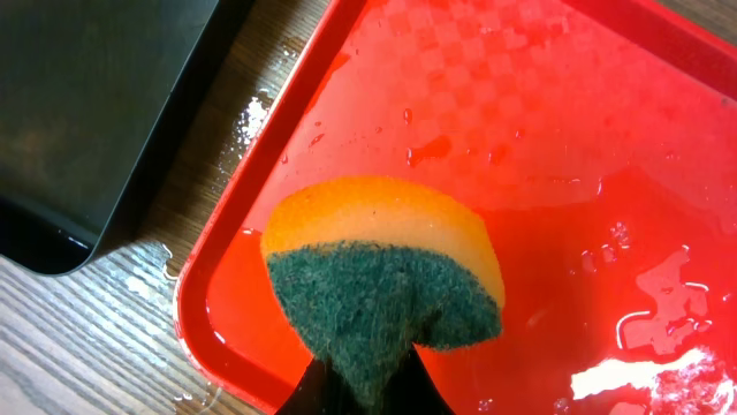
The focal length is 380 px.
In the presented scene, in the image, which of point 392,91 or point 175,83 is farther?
point 392,91

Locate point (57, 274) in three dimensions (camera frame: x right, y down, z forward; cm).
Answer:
(-15.3, 3.2, 18.1)

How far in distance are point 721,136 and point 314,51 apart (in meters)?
0.236

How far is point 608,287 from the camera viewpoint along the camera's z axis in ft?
0.714

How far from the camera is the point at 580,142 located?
214mm

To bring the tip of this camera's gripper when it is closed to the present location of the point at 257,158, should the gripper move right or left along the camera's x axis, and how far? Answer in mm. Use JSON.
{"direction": "left", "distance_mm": 61}

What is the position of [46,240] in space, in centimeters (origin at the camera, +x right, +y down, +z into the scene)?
(-18.2, 1.8, 20.9)

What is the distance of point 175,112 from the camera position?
0.192 meters

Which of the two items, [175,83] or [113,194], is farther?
[113,194]

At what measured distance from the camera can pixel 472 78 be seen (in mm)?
214

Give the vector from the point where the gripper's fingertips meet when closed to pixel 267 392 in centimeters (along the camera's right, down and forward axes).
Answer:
(-5.8, 7.3, 12.0)

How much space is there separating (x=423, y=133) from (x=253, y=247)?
0.391 feet

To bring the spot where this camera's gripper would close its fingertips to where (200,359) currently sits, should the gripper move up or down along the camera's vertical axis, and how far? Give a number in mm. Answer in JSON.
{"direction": "down", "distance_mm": 51}

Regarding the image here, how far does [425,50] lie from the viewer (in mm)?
214

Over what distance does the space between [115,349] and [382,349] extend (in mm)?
232

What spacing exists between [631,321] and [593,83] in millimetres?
140

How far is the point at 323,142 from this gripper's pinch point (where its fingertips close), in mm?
144

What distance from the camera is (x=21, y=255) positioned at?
18.7 centimetres

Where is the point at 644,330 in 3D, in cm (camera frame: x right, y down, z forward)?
(16.3, 7.2, 21.8)

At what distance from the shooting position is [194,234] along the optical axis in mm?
223

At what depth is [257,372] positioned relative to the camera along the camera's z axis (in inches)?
8.68

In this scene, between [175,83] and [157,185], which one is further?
[157,185]

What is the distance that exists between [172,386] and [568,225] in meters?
0.257

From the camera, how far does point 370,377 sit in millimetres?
64

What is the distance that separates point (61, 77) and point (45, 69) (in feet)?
0.034
